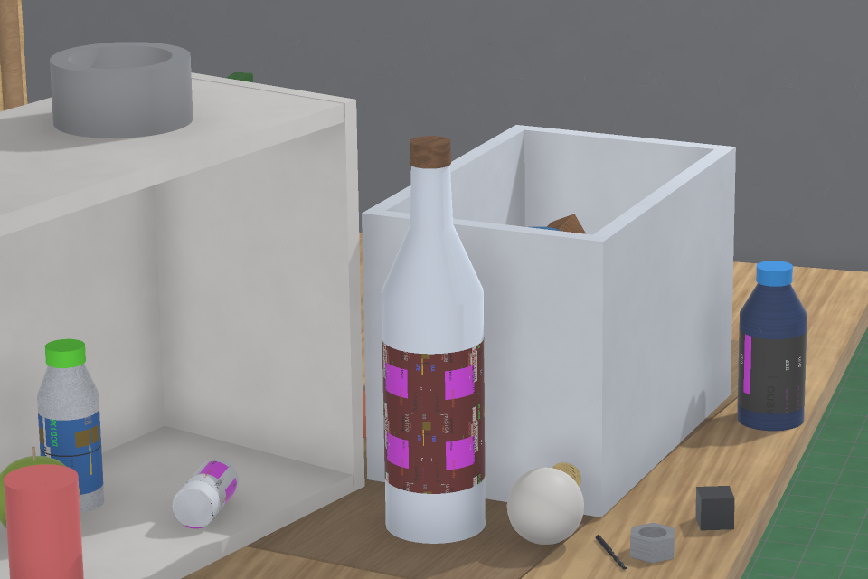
i need the depth for the spot at pixel x=467, y=419
Answer in metres. Answer: 2.02
How far is the bottle @ x=433, y=367 from where the picture was taken? Answer in metres. Answer: 1.99
What's the length of the vector from the bulb @ x=546, y=504 to the bottle @ x=433, y=367? Answer in metres. Answer: 0.13
How far apart, point to point, are the spot at pixel x=613, y=99 and the spot at pixel x=504, y=219? Answer in metres. Answer: 2.50
How far are the spot at pixel x=711, y=341 and the spot at pixel x=54, y=569 from each other? Answer in metres. Answer: 0.64
